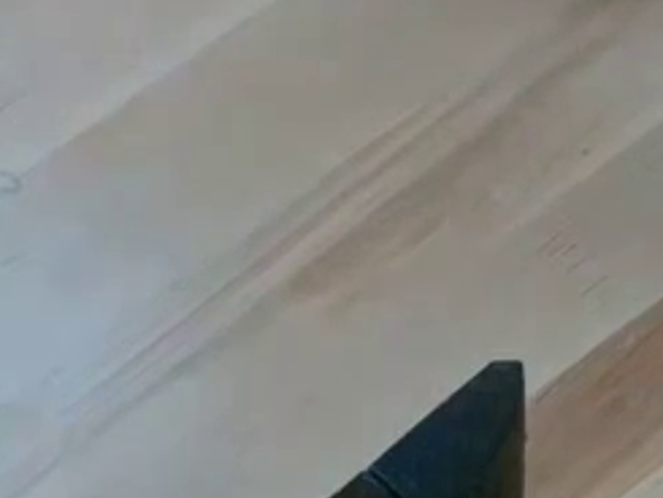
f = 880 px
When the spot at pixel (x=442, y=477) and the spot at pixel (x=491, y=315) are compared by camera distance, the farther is the spot at pixel (x=491, y=315).
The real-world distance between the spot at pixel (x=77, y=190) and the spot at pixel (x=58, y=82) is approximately 2.9 centimeters.
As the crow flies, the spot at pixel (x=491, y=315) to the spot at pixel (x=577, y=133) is 5.9 centimeters.
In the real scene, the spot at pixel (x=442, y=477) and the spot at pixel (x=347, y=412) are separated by 19.1 centimeters, point to point.
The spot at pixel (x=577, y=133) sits 24.9 centimeters from the camera.
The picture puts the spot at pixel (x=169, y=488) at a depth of 26.7 centimeters.
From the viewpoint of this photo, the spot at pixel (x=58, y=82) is 25.6 centimeters away.
